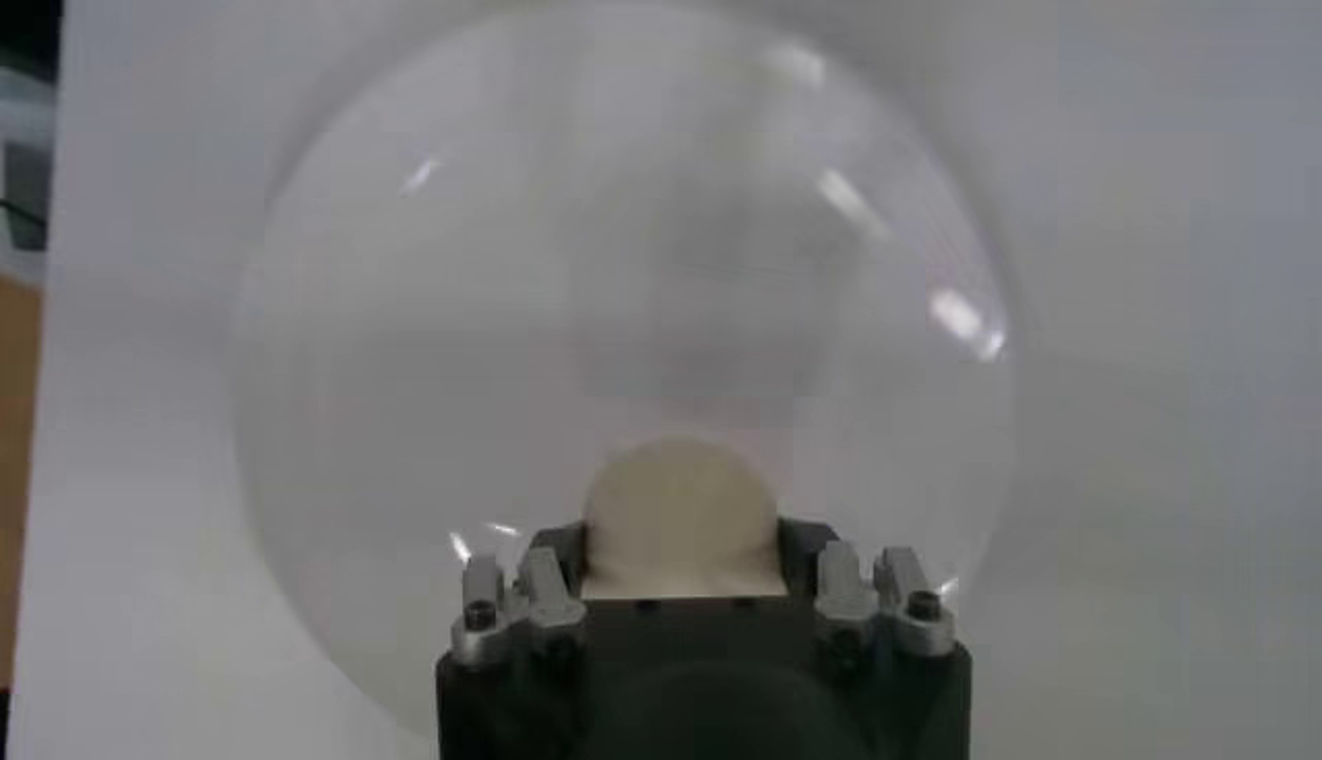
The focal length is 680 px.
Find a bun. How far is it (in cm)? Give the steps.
Pixel: (680, 513)
Opposite edges: (583, 518), (777, 518)
Size in the image = 777 - 583 = 194 px
Physical size: about 6.4 cm
Distance = focal length * physical size / size in the image = 680 * 6.4 / 194 = 22.4 cm
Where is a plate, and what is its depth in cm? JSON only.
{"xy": [622, 290], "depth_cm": 29.3}
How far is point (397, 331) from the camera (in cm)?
28.5
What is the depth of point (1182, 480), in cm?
30.9
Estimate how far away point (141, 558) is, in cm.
28.6
